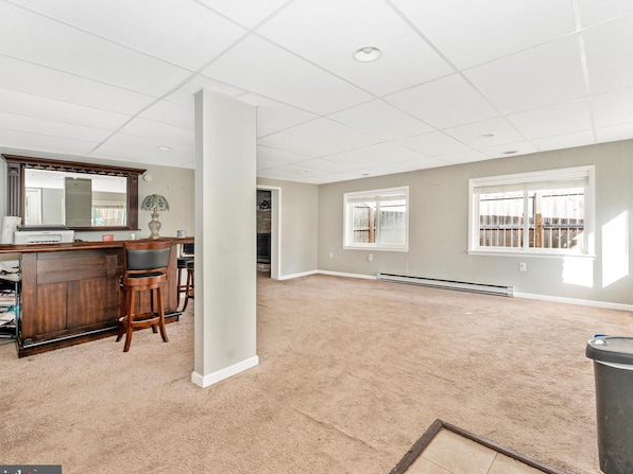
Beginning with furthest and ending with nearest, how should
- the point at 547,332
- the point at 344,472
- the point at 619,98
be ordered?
1. the point at 547,332
2. the point at 619,98
3. the point at 344,472

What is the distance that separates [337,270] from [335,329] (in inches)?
159

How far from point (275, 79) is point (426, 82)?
113 centimetres

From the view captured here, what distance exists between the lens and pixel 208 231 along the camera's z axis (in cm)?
242

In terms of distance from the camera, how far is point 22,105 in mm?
2768

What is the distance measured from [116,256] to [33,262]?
2.27 feet

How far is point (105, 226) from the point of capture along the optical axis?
5000 mm

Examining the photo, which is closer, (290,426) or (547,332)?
(290,426)

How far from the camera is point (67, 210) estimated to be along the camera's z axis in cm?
469

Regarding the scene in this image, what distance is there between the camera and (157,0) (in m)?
1.49

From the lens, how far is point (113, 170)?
5044 mm

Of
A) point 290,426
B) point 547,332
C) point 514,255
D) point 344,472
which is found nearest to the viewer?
point 344,472

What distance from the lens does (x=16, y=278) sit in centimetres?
321

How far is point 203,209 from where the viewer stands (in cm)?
239

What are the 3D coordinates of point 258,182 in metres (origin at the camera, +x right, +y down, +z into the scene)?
(-1.26, -1.18, 6.94)

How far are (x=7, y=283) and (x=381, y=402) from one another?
160 inches

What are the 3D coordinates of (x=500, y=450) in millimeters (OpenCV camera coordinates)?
(992, 1149, 1697)

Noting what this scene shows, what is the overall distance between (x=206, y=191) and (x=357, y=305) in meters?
3.13

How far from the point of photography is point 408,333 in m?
3.55

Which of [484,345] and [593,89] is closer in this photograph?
[593,89]

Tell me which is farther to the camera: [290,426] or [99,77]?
[99,77]

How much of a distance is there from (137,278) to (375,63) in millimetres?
2873

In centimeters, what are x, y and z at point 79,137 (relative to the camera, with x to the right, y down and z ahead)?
(-281, -118, 378)
